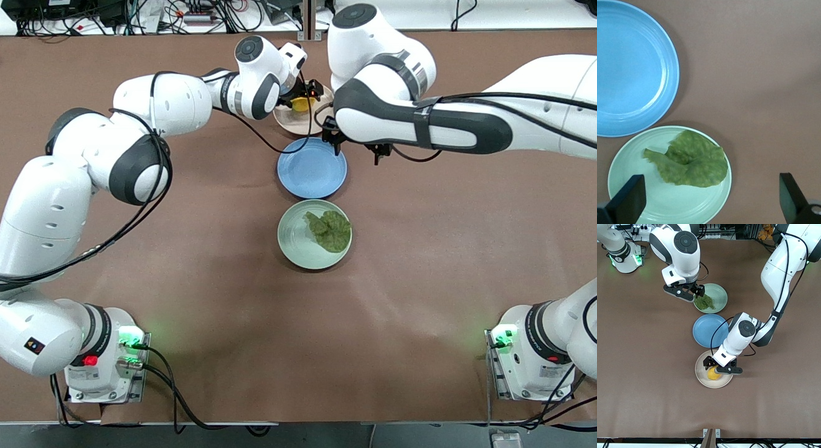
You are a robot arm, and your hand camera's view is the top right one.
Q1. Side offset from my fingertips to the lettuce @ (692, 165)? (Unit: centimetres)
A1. left: 4.6 cm

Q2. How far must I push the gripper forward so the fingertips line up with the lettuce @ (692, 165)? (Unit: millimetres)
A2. 212 mm

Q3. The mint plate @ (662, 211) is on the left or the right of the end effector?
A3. left

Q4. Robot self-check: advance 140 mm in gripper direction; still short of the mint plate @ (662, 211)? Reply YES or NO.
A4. YES

